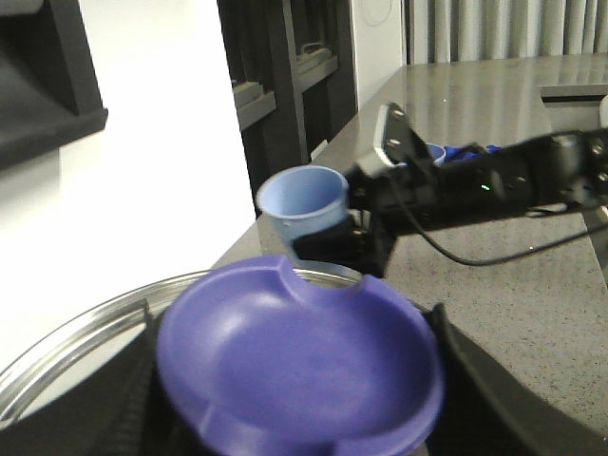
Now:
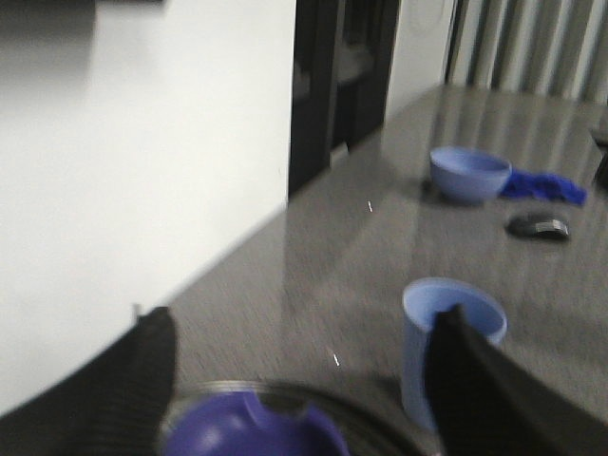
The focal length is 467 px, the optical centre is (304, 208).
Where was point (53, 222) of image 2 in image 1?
[54, 294]
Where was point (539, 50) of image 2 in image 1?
[489, 17]
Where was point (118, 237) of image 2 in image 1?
[108, 292]
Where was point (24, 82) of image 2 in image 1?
[11, 203]
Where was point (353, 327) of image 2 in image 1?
hidden
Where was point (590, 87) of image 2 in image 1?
[544, 43]
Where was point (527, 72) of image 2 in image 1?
[483, 40]
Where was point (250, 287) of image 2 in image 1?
hidden
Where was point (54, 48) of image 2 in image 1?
[28, 172]
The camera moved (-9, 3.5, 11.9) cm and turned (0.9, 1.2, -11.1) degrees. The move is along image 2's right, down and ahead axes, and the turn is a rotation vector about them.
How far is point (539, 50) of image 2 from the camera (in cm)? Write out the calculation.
In image 1: (489, 17)
Lens distortion: small
Without the rotation = (489, 17) rotated by (-0.9, -1.2, 11.1) degrees = (509, 65)
Parallax in x = 509 - 539 = -30 px
Pixels from centre = 509 - 304 = 205 px
Depth = (focal length * move right - pixels from centre * move ahead) / parallax = (467 * (-9) - 205 * 11.9) / (-30) = (-4203 - 2439.5) / (-30) = -6642.5 / (-30) = 221.4 cm
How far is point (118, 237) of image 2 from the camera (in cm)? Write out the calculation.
In image 1: (108, 292)
Lens distortion: small
Without the rotation = (108, 292) rotated by (-0.9, -1.2, 11.1) degrees = (83, 260)
Parallax in x = 83 - 118 = -35 px
Pixels from centre = 83 - 304 = -221 px
Depth = (focal length * move right - pixels from centre * move ahead) / parallax = (467 * (-9) - (-221) * 11.9) / (-35) = (-4203 - (-2629.9)) / (-35) = -1573.1 / (-35) = 44.9 cm
